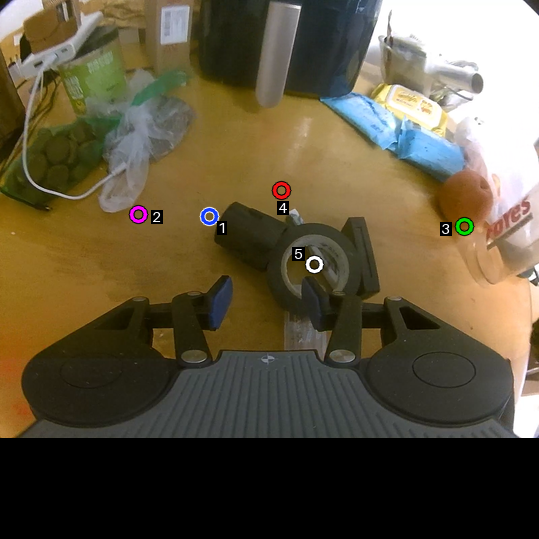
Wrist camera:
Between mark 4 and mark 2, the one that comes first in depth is mark 2.
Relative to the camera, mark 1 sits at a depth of 0.224 m.
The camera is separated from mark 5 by 0.215 m.
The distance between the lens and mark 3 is 0.244 m.
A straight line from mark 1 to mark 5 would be 0.104 m long.
